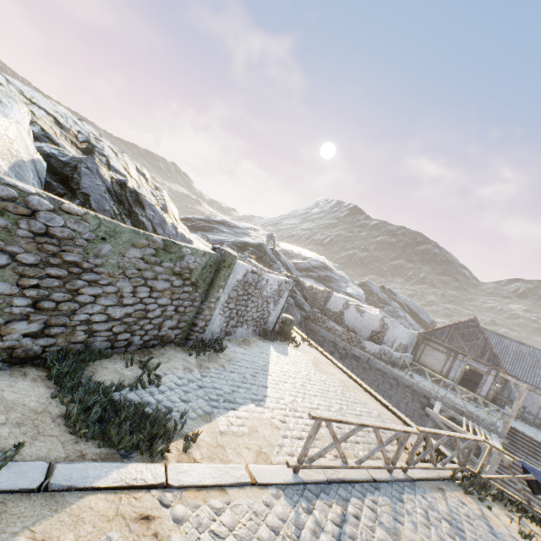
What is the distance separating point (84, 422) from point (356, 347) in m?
19.5

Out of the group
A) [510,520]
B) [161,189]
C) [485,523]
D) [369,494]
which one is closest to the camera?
[369,494]

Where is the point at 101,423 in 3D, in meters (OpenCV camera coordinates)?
(-2.66, 2.41, 4.27)

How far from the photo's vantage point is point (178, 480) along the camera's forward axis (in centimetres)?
391

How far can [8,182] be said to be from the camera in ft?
12.5

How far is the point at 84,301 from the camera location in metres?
5.32

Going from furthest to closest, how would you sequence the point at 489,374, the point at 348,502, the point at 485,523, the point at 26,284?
1. the point at 489,374
2. the point at 485,523
3. the point at 348,502
4. the point at 26,284

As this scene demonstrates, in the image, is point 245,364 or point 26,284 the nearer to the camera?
point 26,284

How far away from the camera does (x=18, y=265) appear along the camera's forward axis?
13.9 ft

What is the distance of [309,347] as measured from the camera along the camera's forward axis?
14836 mm

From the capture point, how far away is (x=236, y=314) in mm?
10328

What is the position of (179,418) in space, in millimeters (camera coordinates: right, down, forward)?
(-1748, 2837, 5203)

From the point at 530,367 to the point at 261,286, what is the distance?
26817 millimetres

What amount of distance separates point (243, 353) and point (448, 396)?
16449 mm

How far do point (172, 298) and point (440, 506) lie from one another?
8015mm

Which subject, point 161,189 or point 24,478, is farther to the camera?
point 161,189

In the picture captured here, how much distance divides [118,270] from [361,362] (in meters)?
18.9

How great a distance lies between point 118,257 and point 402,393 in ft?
63.9

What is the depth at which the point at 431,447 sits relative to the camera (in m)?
6.93

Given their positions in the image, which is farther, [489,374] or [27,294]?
[489,374]

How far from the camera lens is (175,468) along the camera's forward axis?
407cm

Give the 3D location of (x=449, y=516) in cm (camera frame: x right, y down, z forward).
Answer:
(389, 536, 588)

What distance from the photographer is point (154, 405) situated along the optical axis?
5.27 meters
